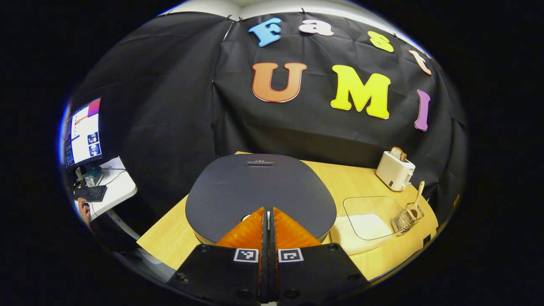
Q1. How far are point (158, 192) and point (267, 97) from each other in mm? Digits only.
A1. 960

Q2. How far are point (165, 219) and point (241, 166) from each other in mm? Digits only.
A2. 297

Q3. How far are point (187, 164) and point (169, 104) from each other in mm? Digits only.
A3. 446

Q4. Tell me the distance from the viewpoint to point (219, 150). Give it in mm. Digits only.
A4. 858

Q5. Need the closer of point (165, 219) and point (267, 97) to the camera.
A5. point (165, 219)

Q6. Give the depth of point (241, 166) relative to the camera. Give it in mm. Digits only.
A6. 227

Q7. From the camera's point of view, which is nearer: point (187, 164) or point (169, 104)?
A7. point (169, 104)

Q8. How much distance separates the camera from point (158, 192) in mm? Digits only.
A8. 621

